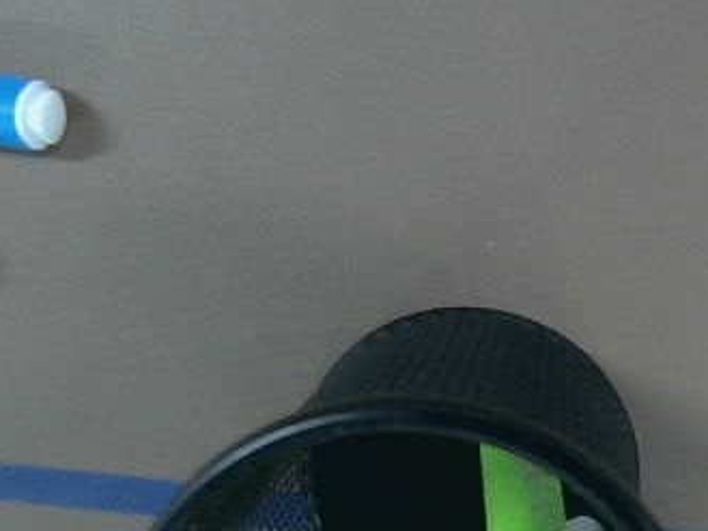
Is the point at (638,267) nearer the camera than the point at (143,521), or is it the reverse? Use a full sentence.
Looking at the point at (638,267) and the point at (143,521), the camera sits closer to the point at (638,267).

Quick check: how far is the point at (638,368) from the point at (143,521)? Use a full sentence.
The distance of the point at (638,368) from the point at (143,521) is about 130 millimeters.

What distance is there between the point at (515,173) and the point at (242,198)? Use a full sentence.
The distance from the point at (515,173) to the point at (242,198) is 64 millimeters.

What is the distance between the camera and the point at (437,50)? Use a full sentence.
Judging by eye, the point at (437,50) is 226 millimeters from the camera.

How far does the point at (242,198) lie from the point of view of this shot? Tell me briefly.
The depth of the point at (242,198) is 240 millimeters.

